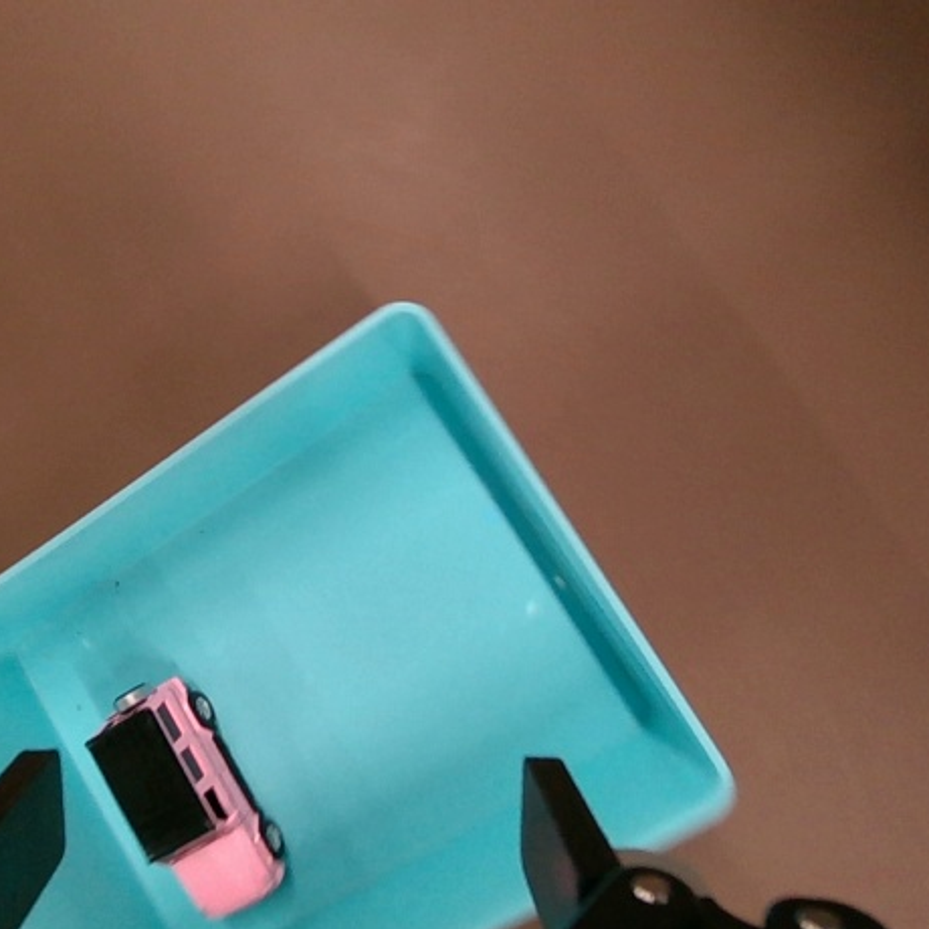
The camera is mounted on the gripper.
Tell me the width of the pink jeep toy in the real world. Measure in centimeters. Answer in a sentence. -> To fit around the pink jeep toy, the fingers should spread 6.0 centimetres.
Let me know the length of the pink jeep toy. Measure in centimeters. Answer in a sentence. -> The span of the pink jeep toy along its longest direction is 12.4 centimetres.
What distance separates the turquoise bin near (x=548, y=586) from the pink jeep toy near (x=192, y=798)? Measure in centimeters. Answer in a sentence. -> distance from the turquoise bin to the pink jeep toy is roughly 20.7 centimetres
